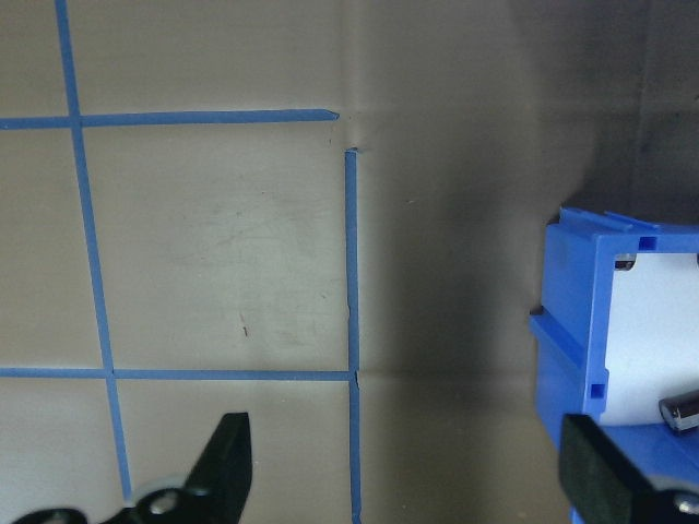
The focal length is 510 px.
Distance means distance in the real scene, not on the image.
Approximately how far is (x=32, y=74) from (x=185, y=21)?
0.473 ft

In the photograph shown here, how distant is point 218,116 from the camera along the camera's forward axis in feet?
1.414

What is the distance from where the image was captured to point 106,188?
453 millimetres

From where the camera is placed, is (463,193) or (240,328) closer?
(463,193)

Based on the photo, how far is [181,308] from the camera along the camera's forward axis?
474mm

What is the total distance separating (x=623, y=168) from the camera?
0.417 metres

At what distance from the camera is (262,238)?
453mm

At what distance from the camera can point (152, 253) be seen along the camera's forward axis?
46.4cm

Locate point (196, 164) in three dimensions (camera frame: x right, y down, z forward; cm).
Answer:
(-13.8, -8.6, 44.2)

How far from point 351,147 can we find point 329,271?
110 millimetres

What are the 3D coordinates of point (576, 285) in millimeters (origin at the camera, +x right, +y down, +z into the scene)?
(159, 16, 362)

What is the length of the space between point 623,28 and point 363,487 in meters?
0.468

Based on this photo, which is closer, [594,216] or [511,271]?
[594,216]

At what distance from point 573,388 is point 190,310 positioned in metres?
0.333

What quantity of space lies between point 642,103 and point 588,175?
0.068 meters

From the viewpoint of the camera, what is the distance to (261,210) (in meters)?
0.447

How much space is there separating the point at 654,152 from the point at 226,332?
0.403 metres

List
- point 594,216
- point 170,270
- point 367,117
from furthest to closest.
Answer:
1. point 170,270
2. point 367,117
3. point 594,216

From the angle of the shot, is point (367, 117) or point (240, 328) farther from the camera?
point (240, 328)

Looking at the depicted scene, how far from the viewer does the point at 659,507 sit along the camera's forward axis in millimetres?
101

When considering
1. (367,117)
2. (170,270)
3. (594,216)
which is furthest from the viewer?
(170,270)

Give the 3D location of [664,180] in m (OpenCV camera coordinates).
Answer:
(0.257, -0.068, 0.417)

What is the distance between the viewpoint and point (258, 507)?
1.702 feet
